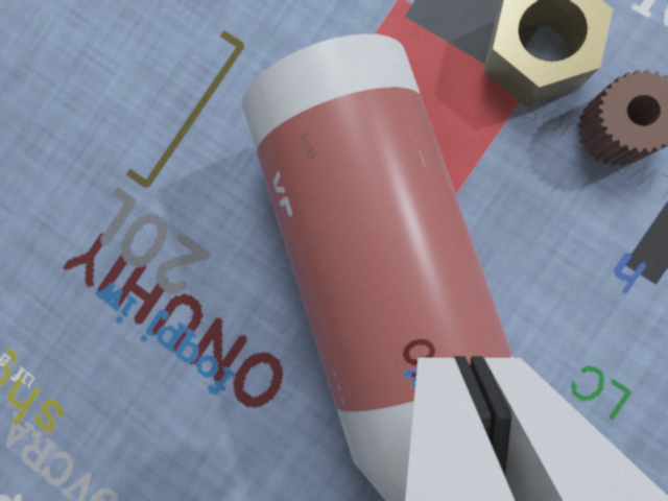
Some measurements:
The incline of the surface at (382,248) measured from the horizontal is 0°.
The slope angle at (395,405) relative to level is 20°.
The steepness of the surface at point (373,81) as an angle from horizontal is 28°.
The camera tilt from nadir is 8°.
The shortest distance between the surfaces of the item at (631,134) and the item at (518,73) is 6 mm.
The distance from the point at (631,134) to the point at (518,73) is 38 mm.
